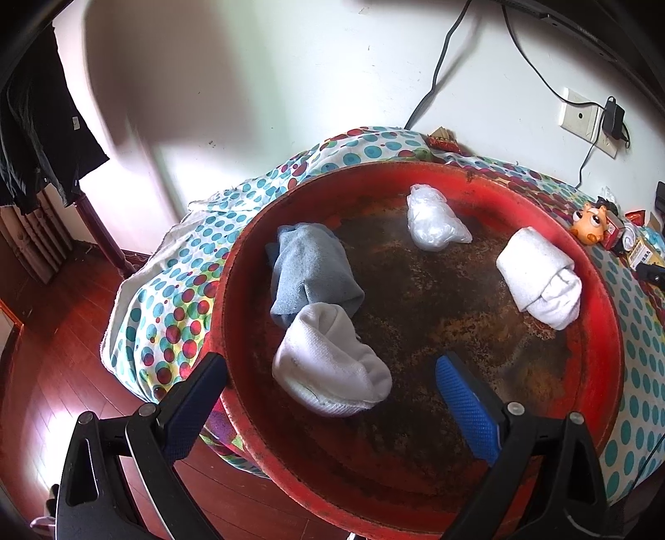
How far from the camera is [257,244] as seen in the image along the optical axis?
0.19 m

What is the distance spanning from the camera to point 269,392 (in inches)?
5.57

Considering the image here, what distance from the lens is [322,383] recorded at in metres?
0.10

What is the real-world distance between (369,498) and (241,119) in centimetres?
61.9

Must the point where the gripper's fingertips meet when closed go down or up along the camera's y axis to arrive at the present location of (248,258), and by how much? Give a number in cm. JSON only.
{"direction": "up", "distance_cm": 5.2}

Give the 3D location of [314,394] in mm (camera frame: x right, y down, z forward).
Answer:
(-8, 51, 107)

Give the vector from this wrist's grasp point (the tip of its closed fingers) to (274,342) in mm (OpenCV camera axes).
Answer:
(-38, 6, 35)

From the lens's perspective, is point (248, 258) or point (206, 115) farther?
point (206, 115)

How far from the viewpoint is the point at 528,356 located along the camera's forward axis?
0.14 metres

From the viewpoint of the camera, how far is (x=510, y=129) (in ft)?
1.03

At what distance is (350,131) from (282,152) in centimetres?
18.9

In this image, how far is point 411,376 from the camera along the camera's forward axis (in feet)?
0.48

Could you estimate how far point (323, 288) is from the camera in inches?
5.65

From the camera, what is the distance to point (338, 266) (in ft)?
0.52

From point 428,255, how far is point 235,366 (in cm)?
17.6

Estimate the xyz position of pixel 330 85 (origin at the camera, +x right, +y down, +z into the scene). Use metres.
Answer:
(-0.002, -0.353, 0.360)

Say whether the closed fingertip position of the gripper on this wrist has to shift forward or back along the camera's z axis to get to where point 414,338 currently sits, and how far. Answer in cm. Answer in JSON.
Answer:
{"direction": "forward", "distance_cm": 3.2}

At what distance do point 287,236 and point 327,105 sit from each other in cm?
36.4

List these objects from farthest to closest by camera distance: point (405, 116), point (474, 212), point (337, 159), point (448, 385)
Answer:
1. point (405, 116)
2. point (337, 159)
3. point (474, 212)
4. point (448, 385)

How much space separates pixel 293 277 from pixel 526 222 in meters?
0.26

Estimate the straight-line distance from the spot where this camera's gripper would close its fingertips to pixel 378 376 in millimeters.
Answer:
32

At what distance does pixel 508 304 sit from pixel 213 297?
33.8 cm

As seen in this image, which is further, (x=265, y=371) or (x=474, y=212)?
(x=474, y=212)

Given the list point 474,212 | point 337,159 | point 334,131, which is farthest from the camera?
point 334,131

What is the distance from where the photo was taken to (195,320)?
30.9 cm

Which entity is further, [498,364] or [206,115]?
[206,115]

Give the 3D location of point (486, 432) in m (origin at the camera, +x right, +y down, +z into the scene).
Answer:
(0.049, 0.048, 0.060)
